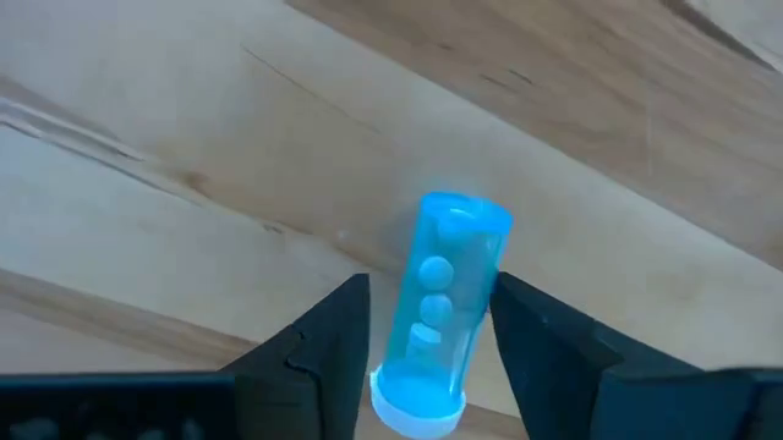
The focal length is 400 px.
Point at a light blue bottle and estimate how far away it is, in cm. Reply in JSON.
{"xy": [463, 225], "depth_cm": 9.7}
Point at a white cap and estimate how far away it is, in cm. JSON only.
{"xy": [406, 422], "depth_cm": 10.5}
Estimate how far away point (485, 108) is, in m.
0.101
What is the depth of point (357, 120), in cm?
9.8
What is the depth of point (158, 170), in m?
0.097
